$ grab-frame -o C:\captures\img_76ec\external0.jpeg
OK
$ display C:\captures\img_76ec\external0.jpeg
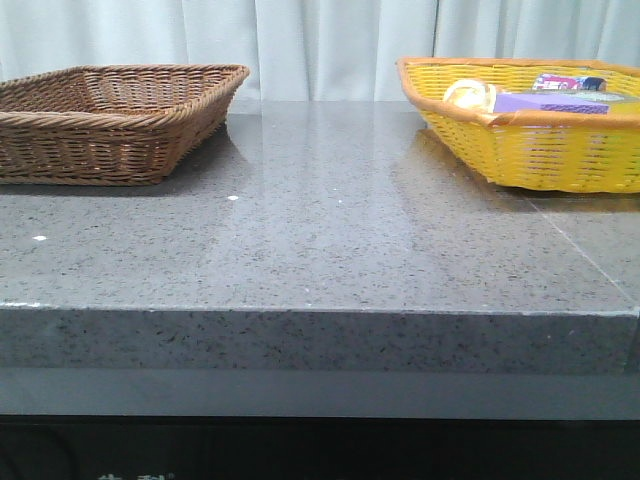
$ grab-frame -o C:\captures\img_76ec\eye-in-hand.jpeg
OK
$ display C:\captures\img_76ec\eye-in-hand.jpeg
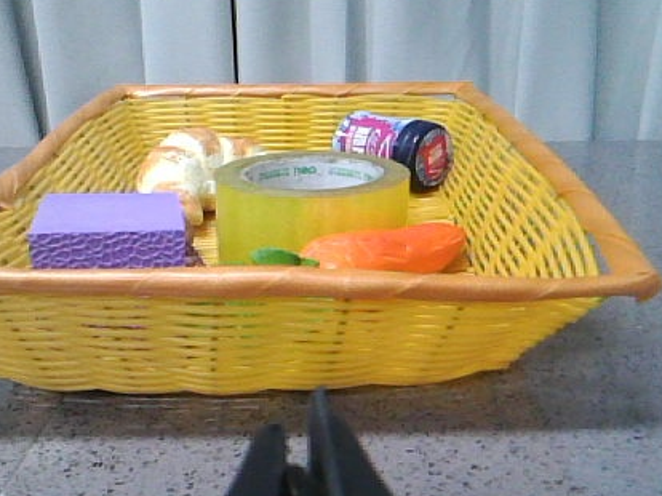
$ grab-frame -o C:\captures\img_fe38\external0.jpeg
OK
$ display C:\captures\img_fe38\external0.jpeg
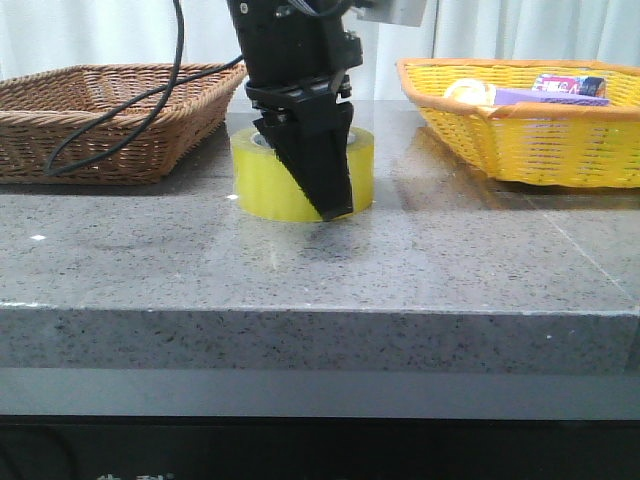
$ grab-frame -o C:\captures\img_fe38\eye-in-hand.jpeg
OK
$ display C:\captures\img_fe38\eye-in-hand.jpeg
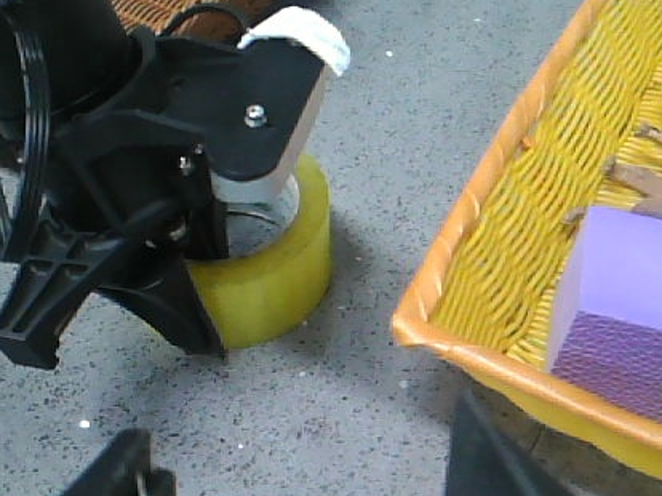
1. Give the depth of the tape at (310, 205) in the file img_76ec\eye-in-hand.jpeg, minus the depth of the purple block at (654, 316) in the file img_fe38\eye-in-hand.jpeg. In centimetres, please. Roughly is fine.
11 centimeters
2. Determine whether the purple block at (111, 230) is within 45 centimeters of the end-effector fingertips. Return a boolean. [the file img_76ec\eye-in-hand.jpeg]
True
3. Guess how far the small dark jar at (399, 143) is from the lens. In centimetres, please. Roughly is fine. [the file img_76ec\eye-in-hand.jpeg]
54 centimeters
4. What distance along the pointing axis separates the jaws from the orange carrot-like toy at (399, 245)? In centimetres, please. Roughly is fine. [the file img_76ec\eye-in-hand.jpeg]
27 centimeters
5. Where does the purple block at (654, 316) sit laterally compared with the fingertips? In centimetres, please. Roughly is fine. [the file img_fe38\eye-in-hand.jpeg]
13 centimeters right
